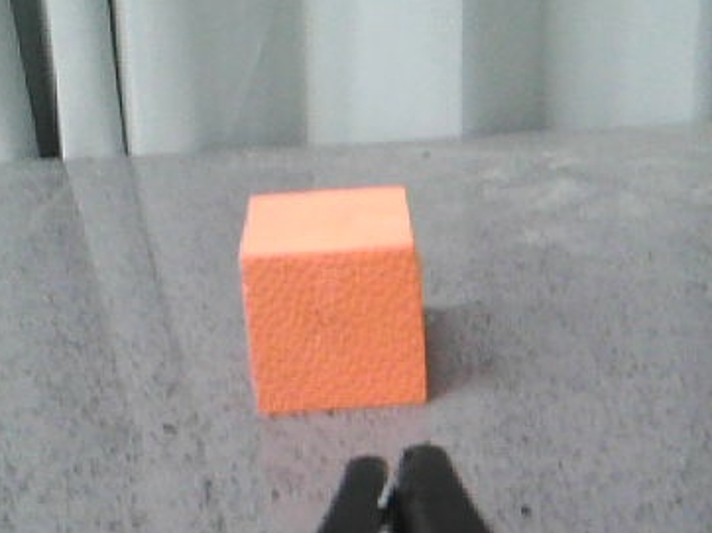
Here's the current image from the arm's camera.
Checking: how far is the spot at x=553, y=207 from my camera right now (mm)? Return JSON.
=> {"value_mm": 516}
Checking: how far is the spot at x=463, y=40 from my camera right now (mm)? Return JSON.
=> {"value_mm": 639}
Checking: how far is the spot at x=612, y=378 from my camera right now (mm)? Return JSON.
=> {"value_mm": 343}
